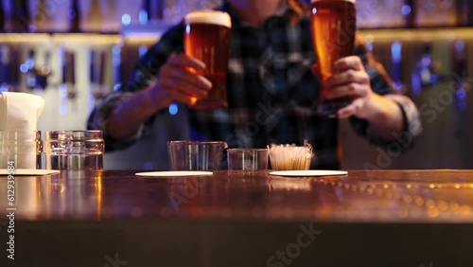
Please tell me how long the short tumbler glass at pixel (74, 150) is. A rough figure will do.
8 cm

Estimate the actual length of the second pint glass at pixel (210, 52). A rough figure will do.
15 cm

The paper coaster at pixel (174, 173) or the second pint glass at pixel (210, 52): which one is farther away from the camera?
The second pint glass

